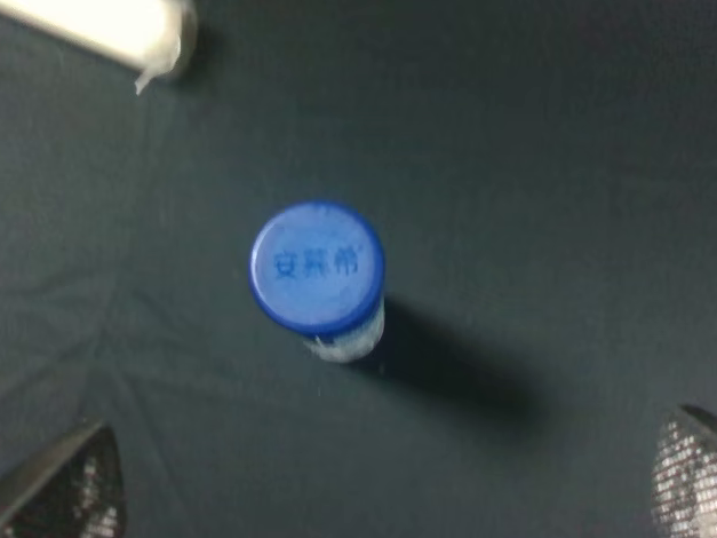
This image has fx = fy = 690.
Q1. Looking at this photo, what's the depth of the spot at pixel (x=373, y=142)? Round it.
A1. I'd say 18 inches.

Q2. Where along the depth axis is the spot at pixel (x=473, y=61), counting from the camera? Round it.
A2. It's 18 inches away.

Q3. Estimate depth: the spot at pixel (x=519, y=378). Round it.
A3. I'd estimate 16 inches.

